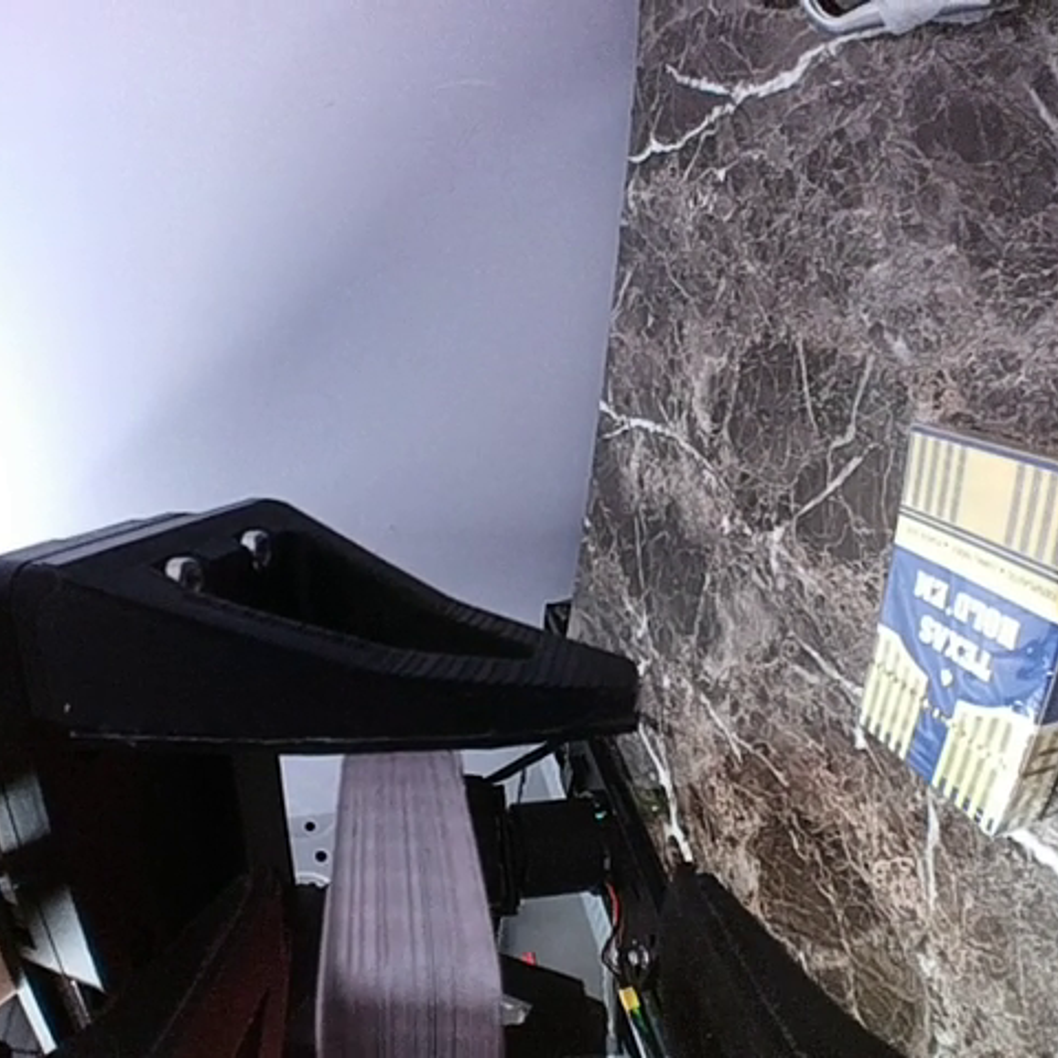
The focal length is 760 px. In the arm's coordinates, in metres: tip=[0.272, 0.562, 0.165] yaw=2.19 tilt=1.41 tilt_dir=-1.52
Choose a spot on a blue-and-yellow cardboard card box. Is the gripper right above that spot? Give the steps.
Blue-and-yellow cardboard card box: pixel (1012, 538)
Spot straight below the gripper: (474, 913)
Error right in the picture ≈ -0.022 m, after correcting for the viewing angle (in raw pixels, the point is right of the landing spot)
Error up in the picture ≈ 0.056 m
Picture right, in the arm's axes = (cos(yaw), sin(yaw)) = (cos(2.19), sin(2.19)) = (-0.580, 0.814)
Picture up, in the arm's axes = (-sin(yaw), cos(yaw)) = (-0.814, -0.580)
Move = error right × picture right + error up × picture up = -0.022 × (-0.580, 0.814) + 0.056 × (-0.814, -0.580) = (-0.033, -0.050) m
Goal = tip + move = (0.272, 0.562) + (-0.033, -0.050) = (0.239, 0.512) m
Distance to move = √((-0.033)² + (-0.050)²) = 0.060 m
Lined up (within 0.02 m)? 0.060 ≥ 0.02, so no
